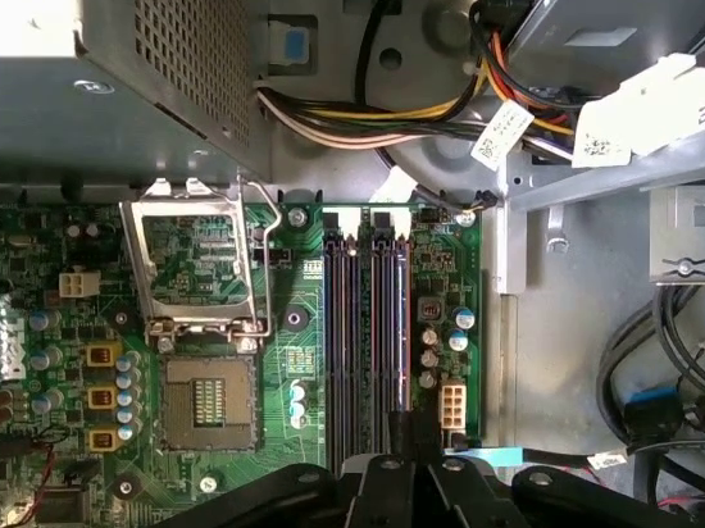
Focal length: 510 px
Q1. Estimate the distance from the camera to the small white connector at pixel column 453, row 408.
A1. Roughly 20.8 cm

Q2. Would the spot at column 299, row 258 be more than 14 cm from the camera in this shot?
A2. Yes

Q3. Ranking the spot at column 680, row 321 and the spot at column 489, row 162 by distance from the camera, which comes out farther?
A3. The spot at column 680, row 321

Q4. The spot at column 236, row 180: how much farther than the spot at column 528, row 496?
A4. Roughly 9.2 cm

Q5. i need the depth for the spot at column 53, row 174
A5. Roughly 19.9 cm

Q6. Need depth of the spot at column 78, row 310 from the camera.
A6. Roughly 22.0 cm

